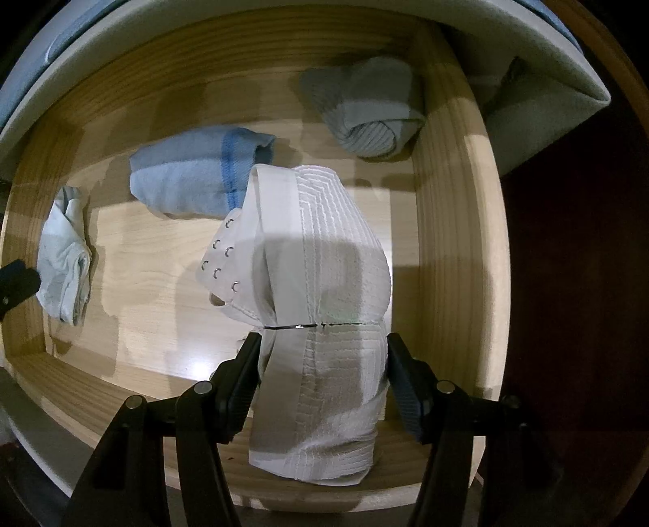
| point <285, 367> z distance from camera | 8.3 centimeters. |
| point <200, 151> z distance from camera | 12.8 centimeters. |
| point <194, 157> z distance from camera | 12.8 centimeters. |
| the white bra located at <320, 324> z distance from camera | 8.6 centimeters. |
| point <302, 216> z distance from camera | 9.0 centimeters. |
